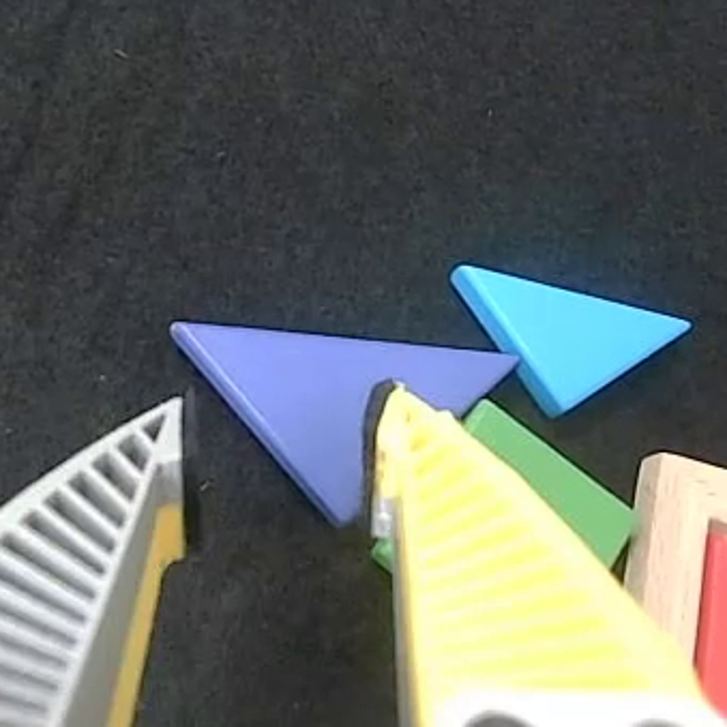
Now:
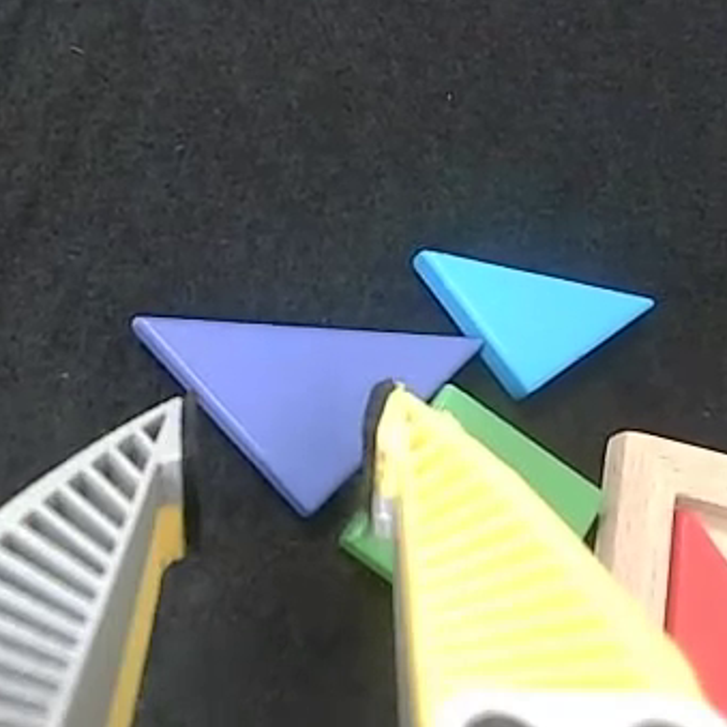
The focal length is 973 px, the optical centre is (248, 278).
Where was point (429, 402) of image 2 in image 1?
[456, 412]
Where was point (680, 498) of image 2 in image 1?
[714, 522]
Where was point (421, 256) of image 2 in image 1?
[459, 271]
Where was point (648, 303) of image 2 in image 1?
[685, 325]
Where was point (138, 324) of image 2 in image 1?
[176, 330]
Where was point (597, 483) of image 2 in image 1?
[629, 503]
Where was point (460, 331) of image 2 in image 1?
[496, 347]
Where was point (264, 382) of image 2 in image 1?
[301, 392]
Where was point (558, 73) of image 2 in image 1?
[599, 93]
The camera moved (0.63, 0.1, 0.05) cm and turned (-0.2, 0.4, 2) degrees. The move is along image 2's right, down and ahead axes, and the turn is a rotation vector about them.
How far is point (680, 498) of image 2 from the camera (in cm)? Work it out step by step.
Match in image 1: (714, 522)
Lens distortion: small
With the camera's turn undone = (714, 522) rotated by (0.2, -0.4, -2) degrees = (713, 501)
Disparity in x = 713 - 680 = 33 px
Pixels from centre = 713 - 248 = 465 px
Depth = (focal length * move right - pixels from centre * move ahead) / disparity = (973 * 0.63 - 465 * 0.05) / 33 = (612.99 - 23.25) / 33 = 589.74 / 33 = 17.9 cm
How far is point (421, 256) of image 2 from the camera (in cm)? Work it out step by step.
Match in image 1: (459, 271)
Lens distortion: small
With the camera's turn undone = (459, 271) rotated by (0.2, -0.4, -2) degrees = (451, 260)
Disparity in x = 451 - 421 = 30 px
Pixels from centre = 451 - 248 = 203 px
Depth = (focal length * move right - pixels from centre * move ahead) / disparity = (973 * 0.63 - 203 * 0.05) / 30 = (612.99 - 10.15) / 30 = 602.84 / 30 = 20.1 cm
